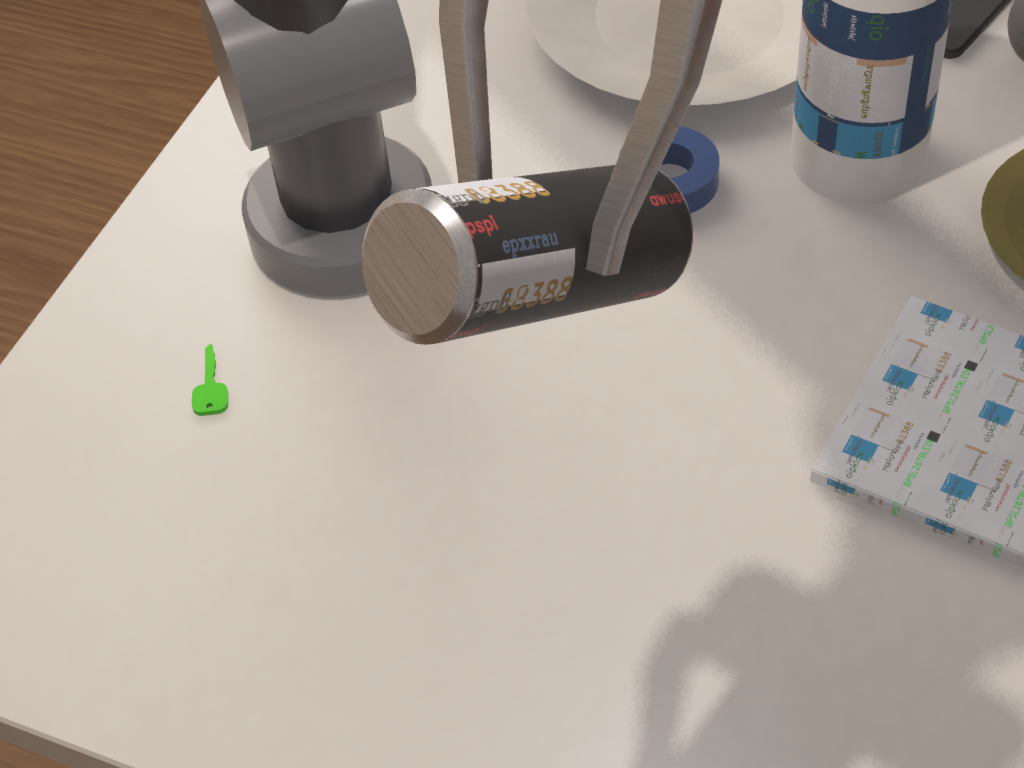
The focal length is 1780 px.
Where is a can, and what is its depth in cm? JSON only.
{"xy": [513, 253], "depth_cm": 60.2}
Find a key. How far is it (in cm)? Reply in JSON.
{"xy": [210, 390], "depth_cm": 107.4}
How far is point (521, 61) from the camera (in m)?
1.251
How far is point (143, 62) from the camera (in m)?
2.375
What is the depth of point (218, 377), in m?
1.085
